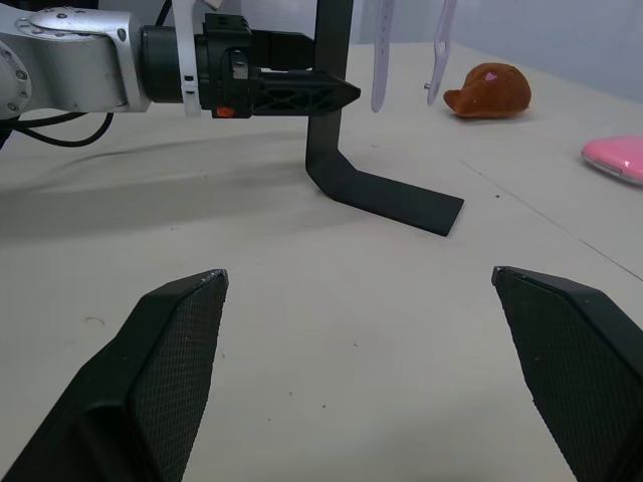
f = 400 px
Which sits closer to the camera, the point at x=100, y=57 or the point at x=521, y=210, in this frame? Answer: point at x=100, y=57
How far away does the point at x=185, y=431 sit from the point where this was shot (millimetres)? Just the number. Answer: 73
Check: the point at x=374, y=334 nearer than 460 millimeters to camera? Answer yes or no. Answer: Yes.
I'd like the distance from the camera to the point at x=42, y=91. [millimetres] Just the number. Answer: 238
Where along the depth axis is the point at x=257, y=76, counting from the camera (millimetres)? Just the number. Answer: 250
